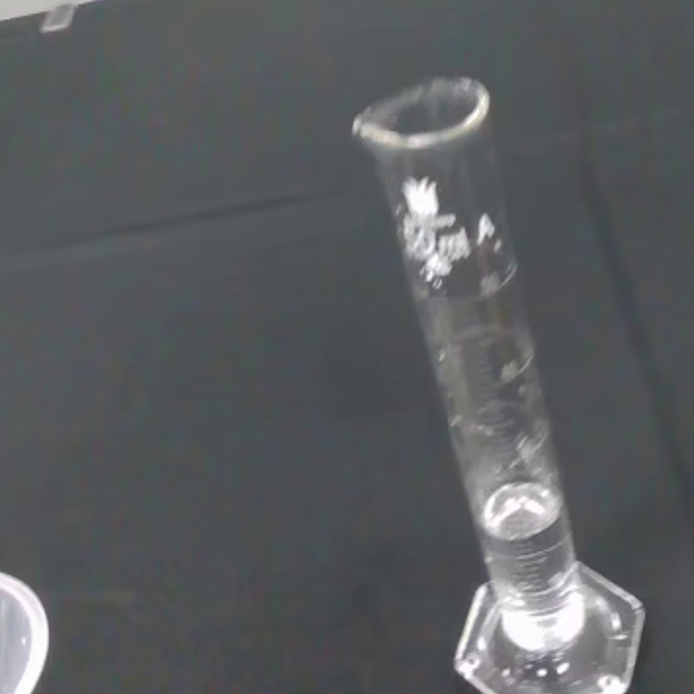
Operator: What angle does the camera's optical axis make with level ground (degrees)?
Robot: around 37°
